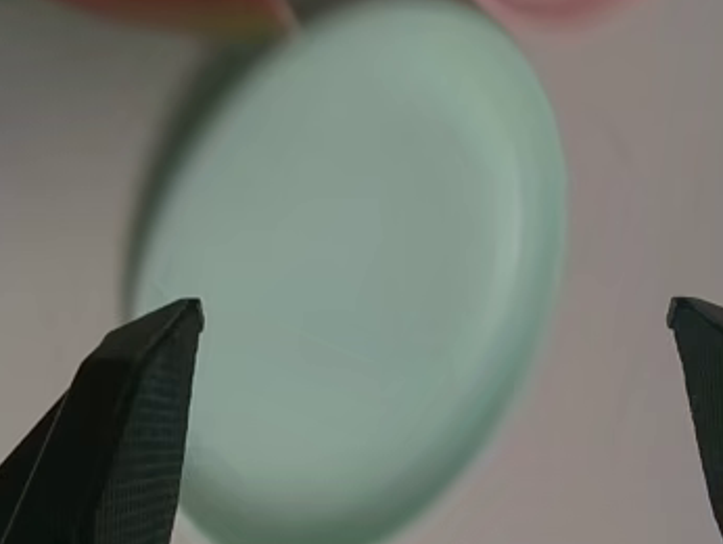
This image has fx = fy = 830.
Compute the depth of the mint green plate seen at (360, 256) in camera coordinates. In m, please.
0.281 meters

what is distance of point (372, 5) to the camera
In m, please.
0.256 meters

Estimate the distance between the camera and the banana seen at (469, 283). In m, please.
I don't see a banana.

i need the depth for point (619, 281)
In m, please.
0.391 meters

